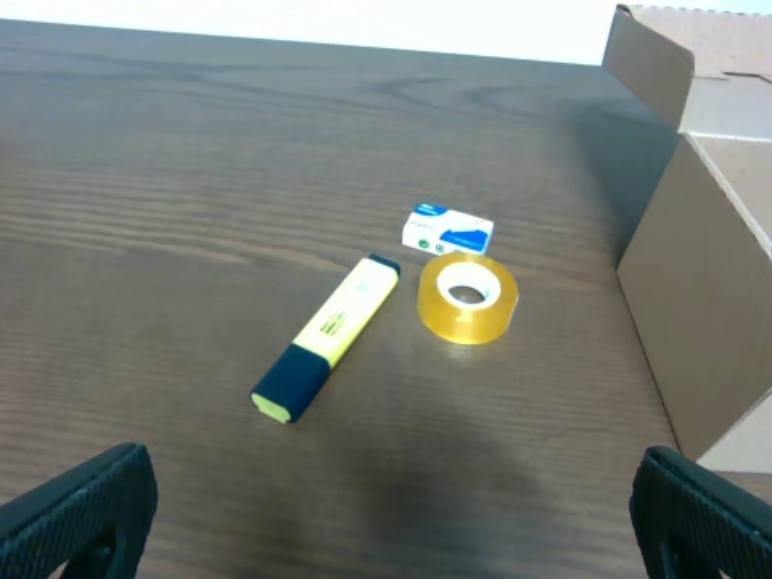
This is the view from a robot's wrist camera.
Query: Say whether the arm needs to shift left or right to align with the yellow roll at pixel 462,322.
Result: Right
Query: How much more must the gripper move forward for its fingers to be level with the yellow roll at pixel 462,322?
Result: Approximately 6.8 inches
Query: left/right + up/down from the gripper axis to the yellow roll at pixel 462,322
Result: Right: 1.5 inches, then down: 2.6 inches
